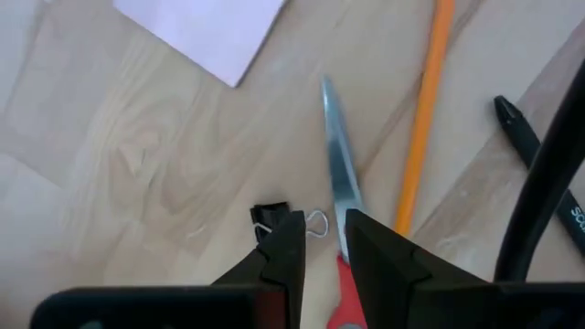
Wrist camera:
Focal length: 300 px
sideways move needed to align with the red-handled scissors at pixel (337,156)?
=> 13 millimeters right
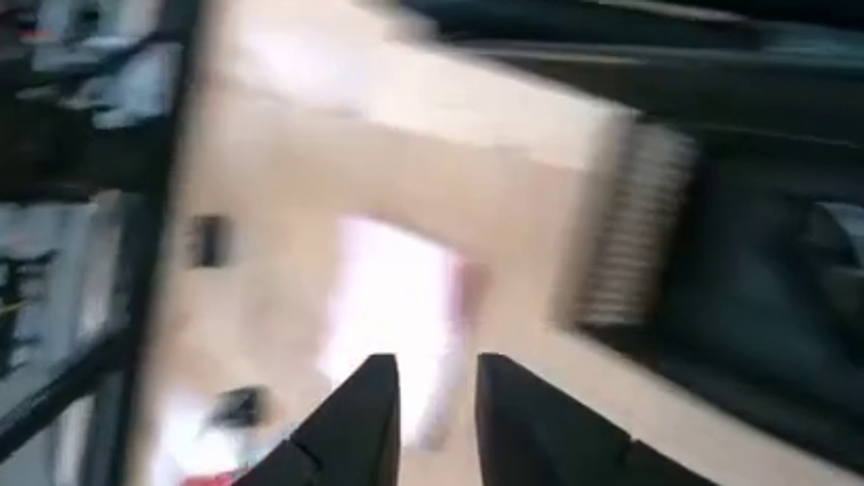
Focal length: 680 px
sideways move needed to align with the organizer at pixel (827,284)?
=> 91 millimeters right
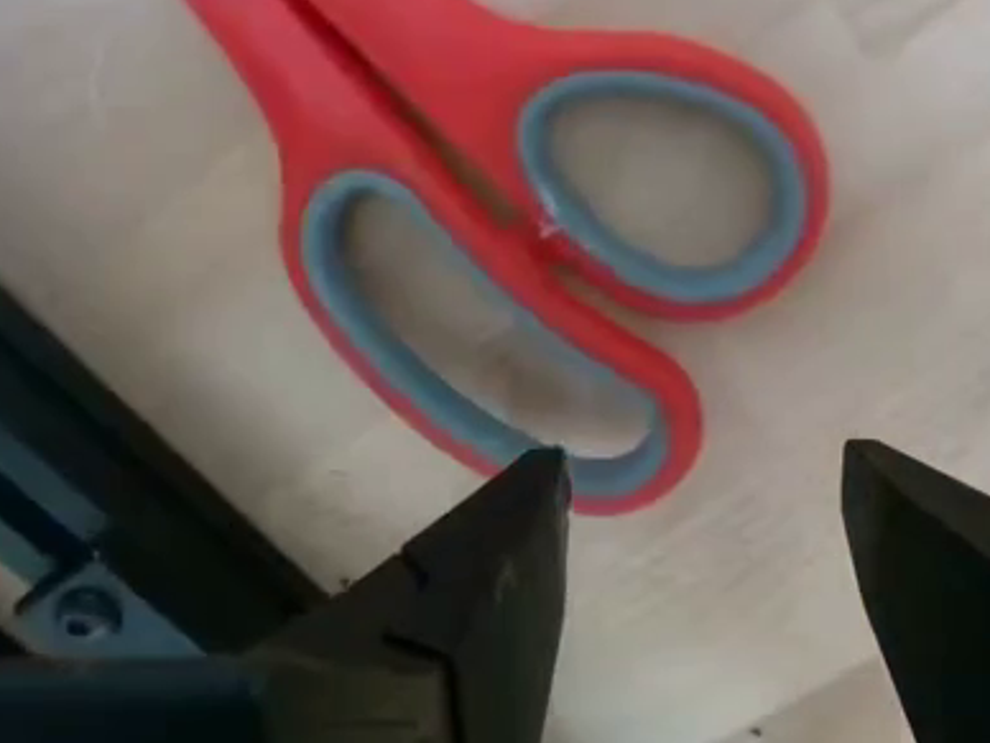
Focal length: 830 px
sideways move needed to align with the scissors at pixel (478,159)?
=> 32 millimeters left
